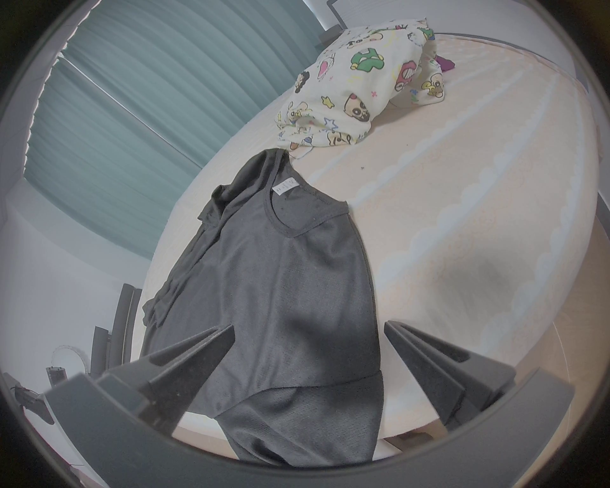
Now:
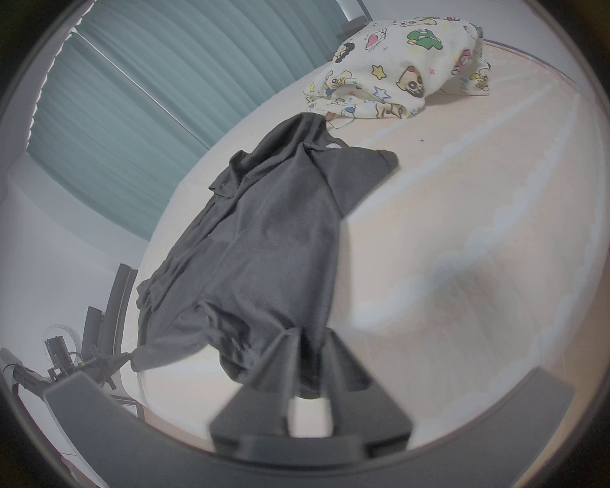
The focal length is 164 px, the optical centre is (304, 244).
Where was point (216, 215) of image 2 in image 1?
[205, 242]
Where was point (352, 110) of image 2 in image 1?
[309, 140]
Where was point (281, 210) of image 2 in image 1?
[250, 241]
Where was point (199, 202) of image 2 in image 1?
[192, 227]
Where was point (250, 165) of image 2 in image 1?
[229, 197]
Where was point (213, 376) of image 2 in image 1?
hidden
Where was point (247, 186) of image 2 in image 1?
[227, 217]
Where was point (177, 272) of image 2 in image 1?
[176, 292]
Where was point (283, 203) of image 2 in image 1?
[251, 235]
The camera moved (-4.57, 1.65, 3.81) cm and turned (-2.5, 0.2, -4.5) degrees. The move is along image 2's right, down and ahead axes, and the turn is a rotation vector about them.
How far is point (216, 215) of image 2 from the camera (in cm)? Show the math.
In image 1: (205, 242)
Lens distortion: too large to triangulate
Estimated depth ≈ 24.6 cm
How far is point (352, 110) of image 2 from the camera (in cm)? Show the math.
In image 1: (309, 140)
Lens distortion: too large to triangulate
Estimated depth ≈ 18.9 cm
